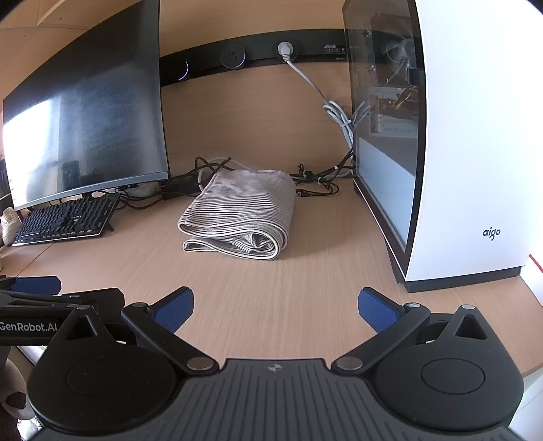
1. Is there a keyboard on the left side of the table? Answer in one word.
Yes
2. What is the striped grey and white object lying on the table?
A folded cloth
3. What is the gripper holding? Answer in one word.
Nothing
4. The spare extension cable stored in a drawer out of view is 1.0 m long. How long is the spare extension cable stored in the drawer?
The spare extension cable is 1.0 m long.
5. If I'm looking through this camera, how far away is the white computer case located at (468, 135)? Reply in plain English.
The image puts the white computer case located at (468, 135) at a depth of 6.4 inches.
